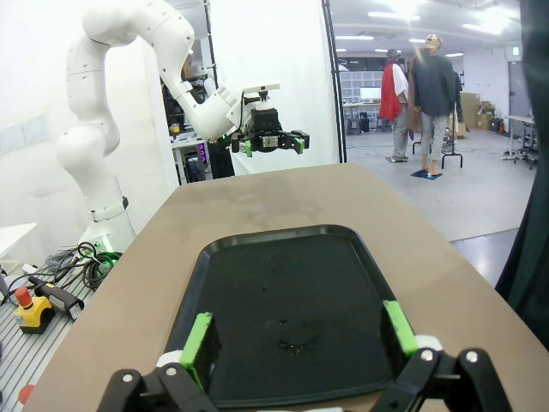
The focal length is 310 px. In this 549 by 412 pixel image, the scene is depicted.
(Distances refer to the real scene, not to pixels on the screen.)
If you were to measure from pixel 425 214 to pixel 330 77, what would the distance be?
1481 mm

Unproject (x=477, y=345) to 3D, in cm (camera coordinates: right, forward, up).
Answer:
(21.8, 25.7, -13.9)

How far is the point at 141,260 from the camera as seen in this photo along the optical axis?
0.522 meters

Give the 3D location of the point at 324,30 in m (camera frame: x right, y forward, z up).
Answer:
(0.392, 2.069, 1.453)

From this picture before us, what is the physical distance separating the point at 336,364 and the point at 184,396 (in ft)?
0.768

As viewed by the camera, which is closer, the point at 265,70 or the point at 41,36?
the point at 41,36

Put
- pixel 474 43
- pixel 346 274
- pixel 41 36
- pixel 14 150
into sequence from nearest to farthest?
pixel 346 274, pixel 41 36, pixel 14 150, pixel 474 43

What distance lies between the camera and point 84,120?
0.672 m

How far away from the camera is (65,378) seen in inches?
10.56

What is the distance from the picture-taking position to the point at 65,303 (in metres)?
0.558

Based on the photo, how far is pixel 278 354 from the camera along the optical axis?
299mm

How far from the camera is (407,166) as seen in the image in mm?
4035

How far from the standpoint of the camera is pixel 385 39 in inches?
211.99

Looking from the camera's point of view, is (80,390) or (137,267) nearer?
(80,390)

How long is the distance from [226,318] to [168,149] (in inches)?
64.15

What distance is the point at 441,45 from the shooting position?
2769 millimetres

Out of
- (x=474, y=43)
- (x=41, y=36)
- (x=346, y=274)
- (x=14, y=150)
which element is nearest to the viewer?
(x=346, y=274)

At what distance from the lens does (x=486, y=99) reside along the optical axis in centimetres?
575.1

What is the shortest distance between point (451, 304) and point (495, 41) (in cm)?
783.5

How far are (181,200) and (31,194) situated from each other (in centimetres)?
184.9

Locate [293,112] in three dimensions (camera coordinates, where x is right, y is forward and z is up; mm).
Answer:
(147, 2264, 802)

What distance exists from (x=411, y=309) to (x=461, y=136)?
677.6 cm
